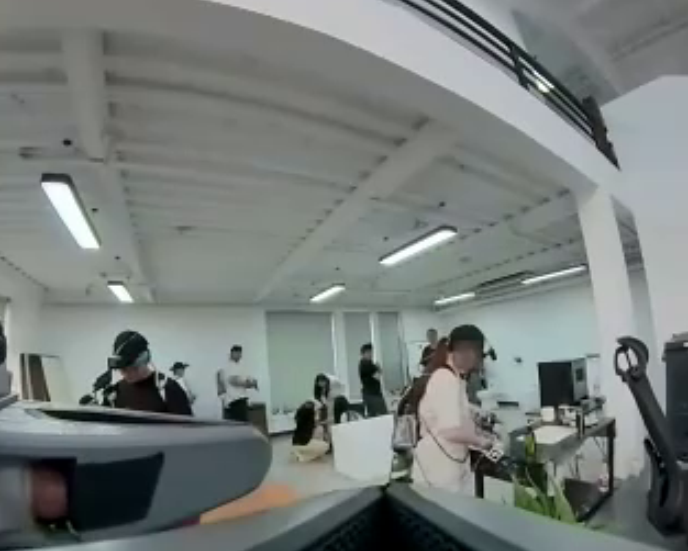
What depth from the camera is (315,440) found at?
4.539 meters

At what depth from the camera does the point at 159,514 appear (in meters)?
0.091

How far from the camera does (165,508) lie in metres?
0.093

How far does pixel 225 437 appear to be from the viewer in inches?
4.65

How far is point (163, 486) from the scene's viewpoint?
0.095 metres

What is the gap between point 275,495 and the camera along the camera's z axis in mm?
1609
